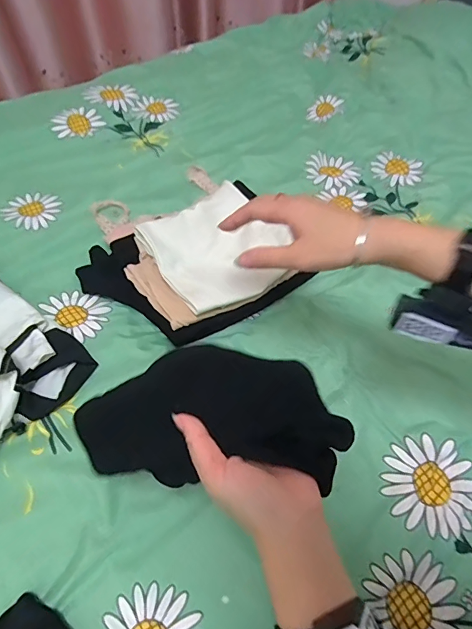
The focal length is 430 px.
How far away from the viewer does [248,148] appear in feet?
2.56

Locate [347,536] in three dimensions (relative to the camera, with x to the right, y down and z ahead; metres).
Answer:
(0.109, 0.217, 0.420)

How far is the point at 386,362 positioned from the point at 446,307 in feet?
0.76

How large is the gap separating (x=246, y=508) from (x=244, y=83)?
88.2 centimetres

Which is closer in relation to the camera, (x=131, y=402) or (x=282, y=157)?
(x=131, y=402)

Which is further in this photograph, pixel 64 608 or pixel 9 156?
pixel 9 156

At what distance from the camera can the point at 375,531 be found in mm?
426

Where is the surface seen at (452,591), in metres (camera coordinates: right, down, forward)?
(0.204, 0.262, 0.405)

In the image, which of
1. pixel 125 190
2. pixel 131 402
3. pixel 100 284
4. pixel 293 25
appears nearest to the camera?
pixel 131 402

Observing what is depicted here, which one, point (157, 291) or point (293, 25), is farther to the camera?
point (293, 25)

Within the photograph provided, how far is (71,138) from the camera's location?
2.640 feet

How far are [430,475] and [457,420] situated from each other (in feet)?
0.27

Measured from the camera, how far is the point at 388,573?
403 mm

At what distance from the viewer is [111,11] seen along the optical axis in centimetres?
124.9

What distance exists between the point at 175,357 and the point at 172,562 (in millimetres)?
192

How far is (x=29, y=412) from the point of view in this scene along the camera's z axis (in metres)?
0.48

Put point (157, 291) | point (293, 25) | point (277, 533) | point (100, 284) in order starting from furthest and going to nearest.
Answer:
point (293, 25) > point (100, 284) > point (157, 291) > point (277, 533)

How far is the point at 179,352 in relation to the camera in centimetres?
40.7

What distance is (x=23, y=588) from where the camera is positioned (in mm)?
387

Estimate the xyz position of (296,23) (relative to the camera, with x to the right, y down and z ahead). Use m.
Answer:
(0.149, -0.711, 1.047)

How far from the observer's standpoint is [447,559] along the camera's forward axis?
0.42 meters

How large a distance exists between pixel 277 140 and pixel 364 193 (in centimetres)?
20.1

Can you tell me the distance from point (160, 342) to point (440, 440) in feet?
1.16
